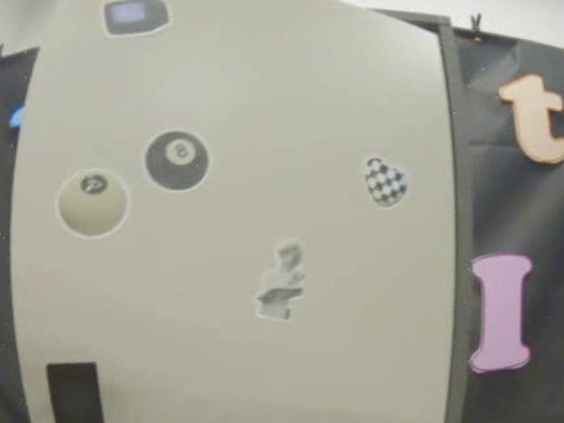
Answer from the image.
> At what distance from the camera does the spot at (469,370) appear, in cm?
The range from the camera to the spot at (469,370) is 83.7 centimetres.
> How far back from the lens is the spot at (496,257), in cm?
The spot at (496,257) lies at roughly 87.9 centimetres from the camera.
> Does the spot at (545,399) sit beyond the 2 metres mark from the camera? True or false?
false
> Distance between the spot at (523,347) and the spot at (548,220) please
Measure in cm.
In the real scene, the spot at (523,347) and the spot at (548,220) are separated by 34.5 centimetres, point to point.
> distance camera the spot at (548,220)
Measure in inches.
From where the picture was taken, the spot at (548,220) is about 35.2 inches away.
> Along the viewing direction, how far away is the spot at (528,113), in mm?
The spot at (528,113) lies at roughly 953 millimetres from the camera.
